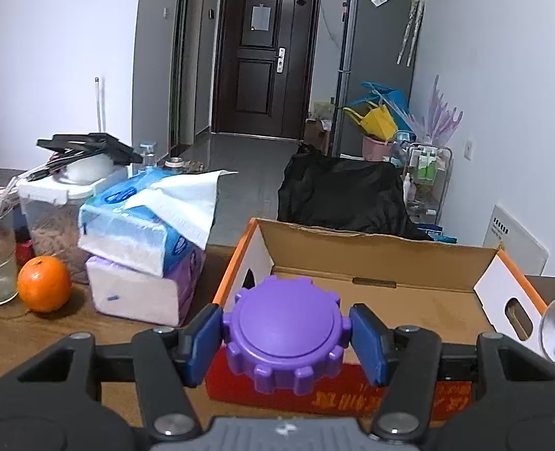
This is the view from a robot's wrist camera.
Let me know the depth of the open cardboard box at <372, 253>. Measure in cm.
46.5 cm
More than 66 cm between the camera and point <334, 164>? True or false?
true
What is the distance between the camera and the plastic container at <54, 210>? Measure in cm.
37.4 cm
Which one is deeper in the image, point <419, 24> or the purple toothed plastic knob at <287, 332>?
point <419, 24>
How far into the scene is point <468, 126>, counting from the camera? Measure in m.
1.662 m
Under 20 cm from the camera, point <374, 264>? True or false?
false
